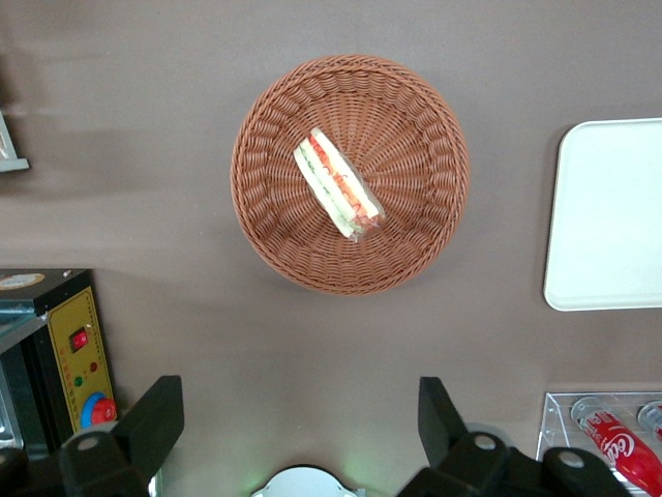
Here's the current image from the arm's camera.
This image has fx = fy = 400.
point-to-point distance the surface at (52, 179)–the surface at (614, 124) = 761 mm
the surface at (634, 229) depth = 560 mm
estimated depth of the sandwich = 457 mm
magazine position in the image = not in this picture
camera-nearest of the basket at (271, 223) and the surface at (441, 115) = the surface at (441, 115)
